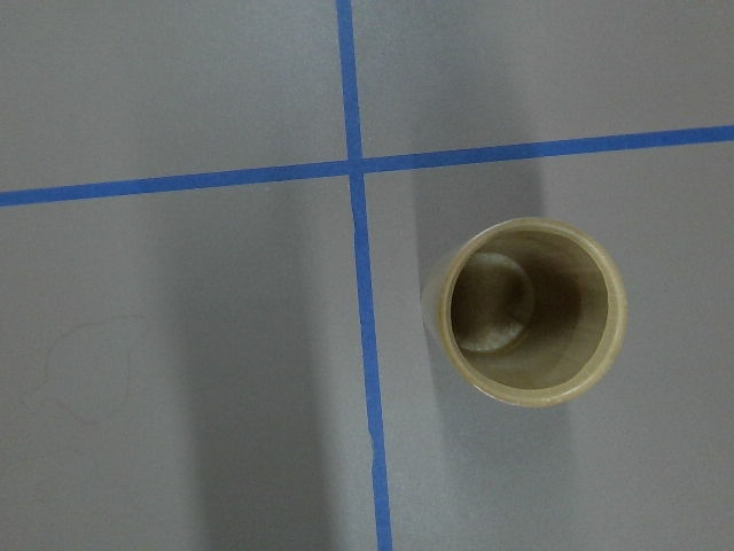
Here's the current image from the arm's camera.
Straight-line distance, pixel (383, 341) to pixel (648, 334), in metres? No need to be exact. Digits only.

0.18

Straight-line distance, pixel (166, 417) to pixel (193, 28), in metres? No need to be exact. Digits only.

0.27

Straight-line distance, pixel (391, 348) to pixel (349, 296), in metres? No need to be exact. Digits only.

0.05

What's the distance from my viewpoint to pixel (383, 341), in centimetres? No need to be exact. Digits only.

36

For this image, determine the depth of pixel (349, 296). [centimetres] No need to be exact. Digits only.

36

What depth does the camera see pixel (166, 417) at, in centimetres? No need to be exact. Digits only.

37

